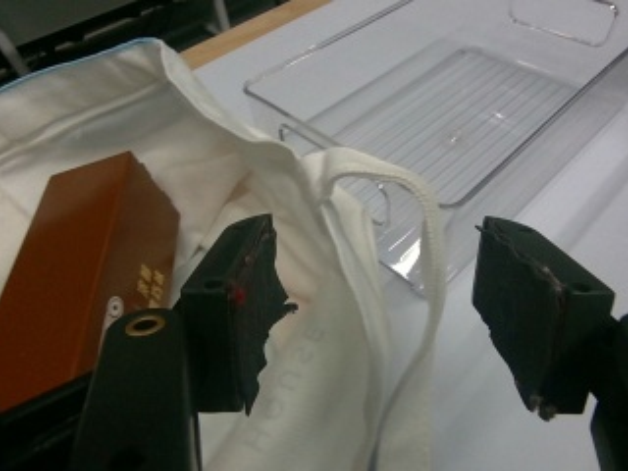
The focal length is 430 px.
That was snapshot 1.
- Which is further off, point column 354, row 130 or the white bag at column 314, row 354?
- point column 354, row 130
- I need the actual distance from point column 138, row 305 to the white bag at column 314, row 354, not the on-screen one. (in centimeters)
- 8.7cm
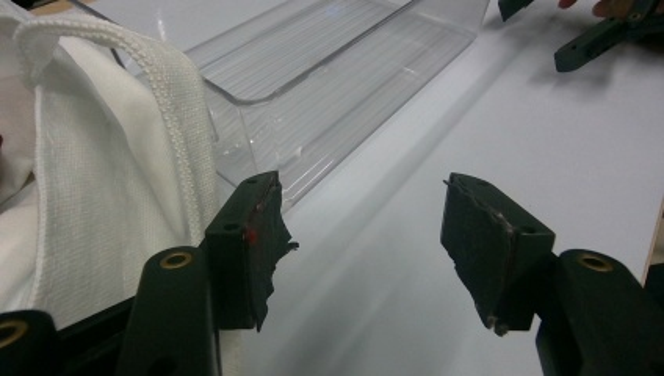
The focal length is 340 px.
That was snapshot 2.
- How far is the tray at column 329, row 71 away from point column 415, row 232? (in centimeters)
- 15.4cm
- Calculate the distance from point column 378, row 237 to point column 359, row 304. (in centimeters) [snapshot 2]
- 3.7cm
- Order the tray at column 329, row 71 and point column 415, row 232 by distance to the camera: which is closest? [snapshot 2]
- point column 415, row 232
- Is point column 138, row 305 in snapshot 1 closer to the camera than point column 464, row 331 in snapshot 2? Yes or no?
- no
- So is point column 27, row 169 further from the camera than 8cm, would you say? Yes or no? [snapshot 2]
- yes
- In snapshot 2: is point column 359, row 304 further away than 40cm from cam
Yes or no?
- no
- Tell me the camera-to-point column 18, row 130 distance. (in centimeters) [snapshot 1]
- 23.9cm
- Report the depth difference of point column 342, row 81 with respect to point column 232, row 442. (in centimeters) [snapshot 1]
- 22.7cm
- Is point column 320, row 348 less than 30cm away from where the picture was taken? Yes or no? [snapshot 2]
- yes
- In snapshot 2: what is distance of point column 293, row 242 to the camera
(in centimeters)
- 17.8cm
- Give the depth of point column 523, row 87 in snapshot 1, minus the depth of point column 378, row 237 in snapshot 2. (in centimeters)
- 17.4cm
